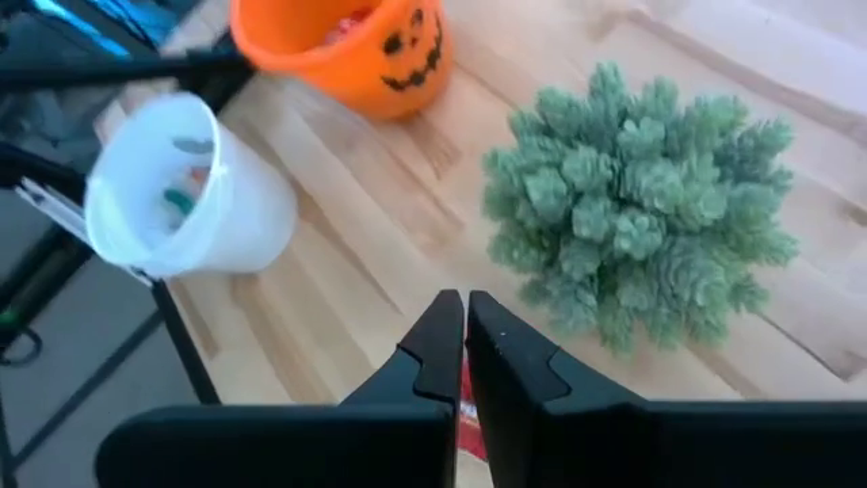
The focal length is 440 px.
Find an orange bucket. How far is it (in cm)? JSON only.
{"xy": [381, 69], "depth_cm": 32.1}
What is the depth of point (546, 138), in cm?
22.2
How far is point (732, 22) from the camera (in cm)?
32.1
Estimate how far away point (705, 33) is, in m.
0.327
